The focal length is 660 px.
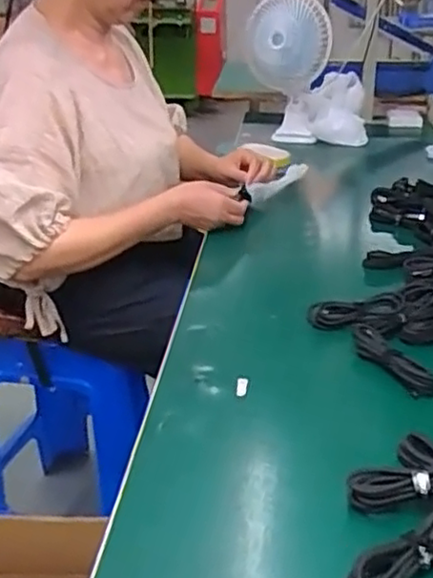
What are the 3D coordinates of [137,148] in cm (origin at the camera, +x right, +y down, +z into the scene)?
(-12.1, -21.9, 102.9)

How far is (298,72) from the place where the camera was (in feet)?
4.802

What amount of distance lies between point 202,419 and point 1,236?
1.405 ft

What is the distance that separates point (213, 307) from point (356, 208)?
814 mm

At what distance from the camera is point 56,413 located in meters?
1.718

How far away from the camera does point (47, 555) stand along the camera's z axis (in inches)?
41.19

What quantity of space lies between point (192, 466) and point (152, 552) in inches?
3.57

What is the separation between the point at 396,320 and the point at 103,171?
1.649 feet

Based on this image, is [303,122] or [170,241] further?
[303,122]

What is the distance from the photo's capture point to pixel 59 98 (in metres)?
0.949

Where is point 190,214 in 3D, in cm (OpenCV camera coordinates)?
(-3.9, -11.5, 101.4)

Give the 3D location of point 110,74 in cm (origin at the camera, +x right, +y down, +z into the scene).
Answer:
(-17.0, -34.6, 106.5)

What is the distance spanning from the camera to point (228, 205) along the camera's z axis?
40.21 inches

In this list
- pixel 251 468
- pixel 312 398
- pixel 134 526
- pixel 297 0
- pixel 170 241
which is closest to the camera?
pixel 134 526

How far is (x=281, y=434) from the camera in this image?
0.630m

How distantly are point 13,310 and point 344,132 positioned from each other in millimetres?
851

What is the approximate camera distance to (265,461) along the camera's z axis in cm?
59.6

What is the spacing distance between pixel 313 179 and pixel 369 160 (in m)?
0.147

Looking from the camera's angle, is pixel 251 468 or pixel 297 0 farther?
pixel 297 0

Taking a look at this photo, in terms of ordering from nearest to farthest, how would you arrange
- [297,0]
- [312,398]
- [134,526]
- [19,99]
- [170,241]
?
1. [134,526]
2. [312,398]
3. [19,99]
4. [170,241]
5. [297,0]

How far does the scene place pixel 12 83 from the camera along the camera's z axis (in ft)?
2.929

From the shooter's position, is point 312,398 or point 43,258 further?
point 43,258

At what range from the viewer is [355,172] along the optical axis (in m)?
1.520
